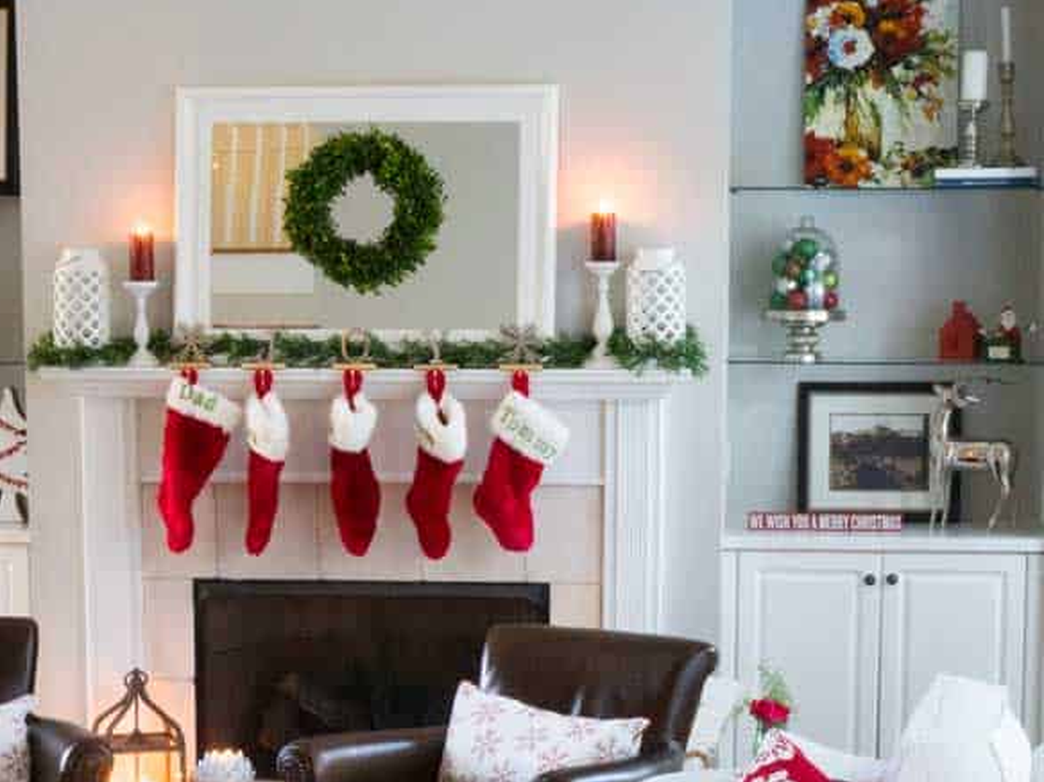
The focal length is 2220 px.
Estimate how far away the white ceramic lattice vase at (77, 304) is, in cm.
592.6
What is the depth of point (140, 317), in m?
5.941
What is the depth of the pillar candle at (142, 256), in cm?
589.8
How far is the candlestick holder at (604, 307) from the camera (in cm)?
584.0
